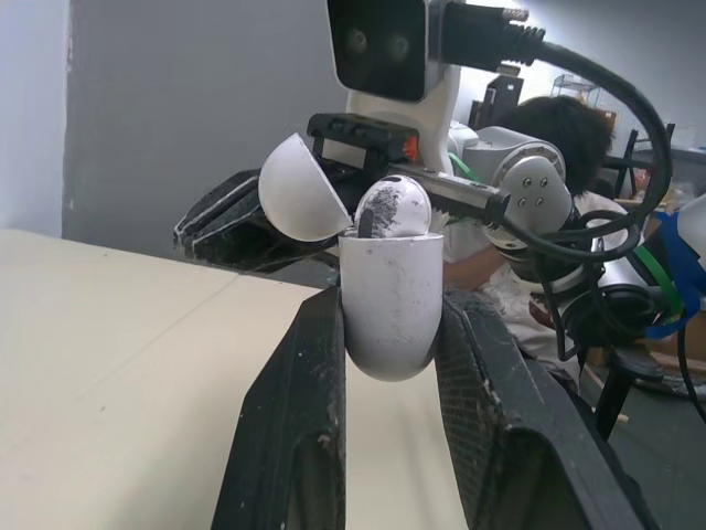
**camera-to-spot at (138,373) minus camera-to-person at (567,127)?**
Estimated -42.5 cm.

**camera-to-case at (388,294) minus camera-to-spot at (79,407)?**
Estimated -22.8 cm.

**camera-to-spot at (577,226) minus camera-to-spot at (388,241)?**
Estimated 19.4 cm.

